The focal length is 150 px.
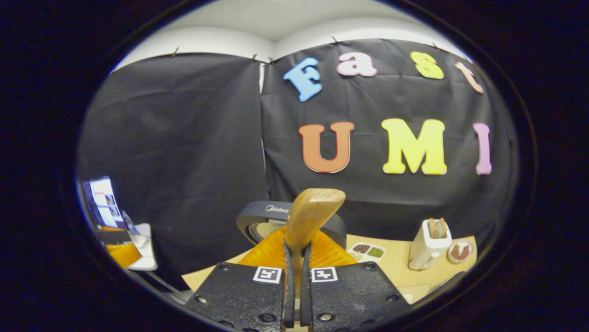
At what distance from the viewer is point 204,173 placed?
0.899 meters

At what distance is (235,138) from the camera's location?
33.20 inches

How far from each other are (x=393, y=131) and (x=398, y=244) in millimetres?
635

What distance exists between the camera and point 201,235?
0.846 metres

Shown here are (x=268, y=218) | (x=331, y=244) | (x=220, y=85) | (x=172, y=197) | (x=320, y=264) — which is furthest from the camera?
(x=220, y=85)

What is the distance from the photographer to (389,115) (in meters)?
0.600

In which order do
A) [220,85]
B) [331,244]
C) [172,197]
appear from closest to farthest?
[331,244], [172,197], [220,85]

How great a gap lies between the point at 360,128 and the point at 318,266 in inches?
29.57

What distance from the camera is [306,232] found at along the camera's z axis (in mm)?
96

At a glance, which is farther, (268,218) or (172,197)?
(172,197)

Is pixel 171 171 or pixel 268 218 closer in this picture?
pixel 268 218

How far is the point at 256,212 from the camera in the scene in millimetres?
231

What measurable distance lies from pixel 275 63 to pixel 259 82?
21.2 cm

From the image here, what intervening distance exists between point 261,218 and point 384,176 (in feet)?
2.131

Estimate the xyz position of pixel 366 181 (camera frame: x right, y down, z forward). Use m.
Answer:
(0.362, 0.070, 0.688)

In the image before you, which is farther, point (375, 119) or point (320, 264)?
point (375, 119)

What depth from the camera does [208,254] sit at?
848mm

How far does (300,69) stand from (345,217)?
105.8 centimetres

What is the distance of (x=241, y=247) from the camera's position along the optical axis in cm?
100.5

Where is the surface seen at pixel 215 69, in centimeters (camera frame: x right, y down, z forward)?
(-62.7, -88.2, 76.8)

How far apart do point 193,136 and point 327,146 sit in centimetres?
88.6

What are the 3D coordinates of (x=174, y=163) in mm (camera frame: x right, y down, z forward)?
(-791, -40, 721)

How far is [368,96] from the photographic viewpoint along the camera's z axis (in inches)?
24.90
